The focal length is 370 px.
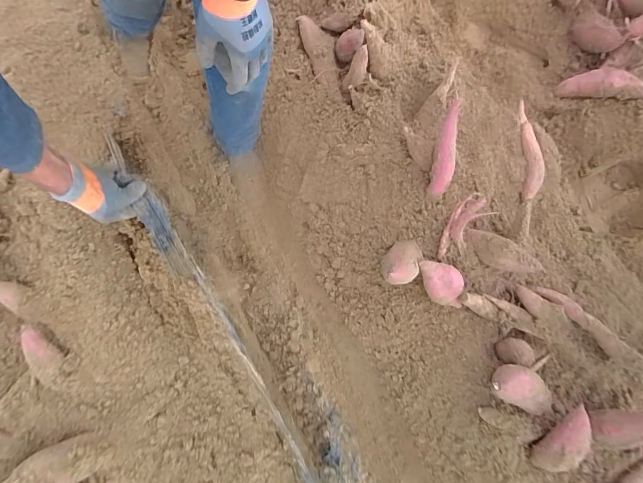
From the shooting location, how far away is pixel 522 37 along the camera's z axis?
1281mm

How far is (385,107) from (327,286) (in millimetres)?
476

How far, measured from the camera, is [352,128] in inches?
37.88

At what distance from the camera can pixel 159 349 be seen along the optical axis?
81.2cm

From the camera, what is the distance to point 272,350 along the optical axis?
922 mm

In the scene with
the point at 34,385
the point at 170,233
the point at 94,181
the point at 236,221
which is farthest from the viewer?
the point at 236,221

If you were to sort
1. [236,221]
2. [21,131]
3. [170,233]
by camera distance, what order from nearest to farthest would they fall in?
[21,131] < [170,233] < [236,221]

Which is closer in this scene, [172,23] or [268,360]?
[268,360]

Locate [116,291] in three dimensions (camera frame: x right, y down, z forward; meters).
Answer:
(-0.452, 0.110, 0.800)

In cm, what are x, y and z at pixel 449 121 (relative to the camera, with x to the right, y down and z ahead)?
(29.3, -27.7, 87.9)

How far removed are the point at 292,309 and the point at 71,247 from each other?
523mm

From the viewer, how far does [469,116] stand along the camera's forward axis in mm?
995

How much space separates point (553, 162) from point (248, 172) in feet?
2.74

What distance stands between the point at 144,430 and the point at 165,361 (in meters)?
0.14

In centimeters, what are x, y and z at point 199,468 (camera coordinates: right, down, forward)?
(-25.1, 46.5, 74.6)

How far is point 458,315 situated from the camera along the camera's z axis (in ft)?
2.93

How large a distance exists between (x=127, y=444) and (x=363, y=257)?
0.63 metres

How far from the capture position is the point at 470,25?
1287mm

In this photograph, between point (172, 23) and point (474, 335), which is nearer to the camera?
point (474, 335)

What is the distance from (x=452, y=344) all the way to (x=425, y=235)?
258 millimetres

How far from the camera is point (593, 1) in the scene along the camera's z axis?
4.054 feet

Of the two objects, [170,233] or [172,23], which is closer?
[170,233]

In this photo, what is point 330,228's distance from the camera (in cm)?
94.6
